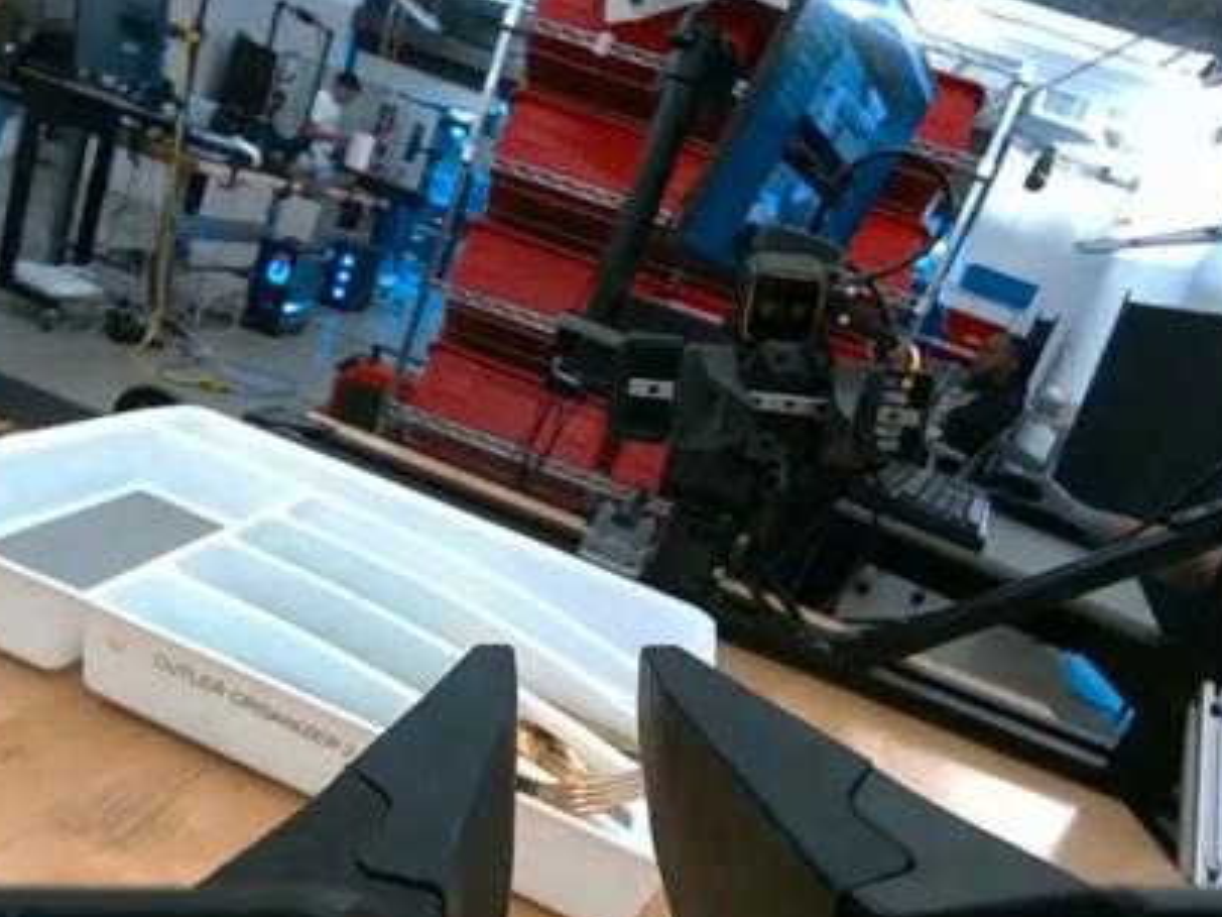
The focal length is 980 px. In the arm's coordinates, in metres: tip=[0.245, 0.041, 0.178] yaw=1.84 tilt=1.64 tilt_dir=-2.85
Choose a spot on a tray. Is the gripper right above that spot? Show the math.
Tray: at (192, 652)
Going straight down, the gripper lands: below the picture
Gap right in the picture ~ -0.093 m
Gap up in the picture ~ 0.255 m
Picture right, in the arm's axes = (cos(yaw), sin(yaw)) = (cos(1.84), sin(1.84)) = (-0.266, 0.964)
Picture up, in the arm's axes = (-sin(yaw), cos(yaw)) = (-0.964, -0.266)
Move = gap right * picture right + gap up * picture up = -0.093 * (-0.266, 0.964) + 0.255 * (-0.964, -0.266) = (-0.221, -0.157) m
New position = tip + move = (0.245, 0.041) + (-0.221, -0.157) = (0.024, -0.116) m
Distance to move = sqrt((-0.221)**2 + (-0.157)**2) = 0.271 m
Lined up (within 0.02 m)? 0.271 >= 0.02, so no
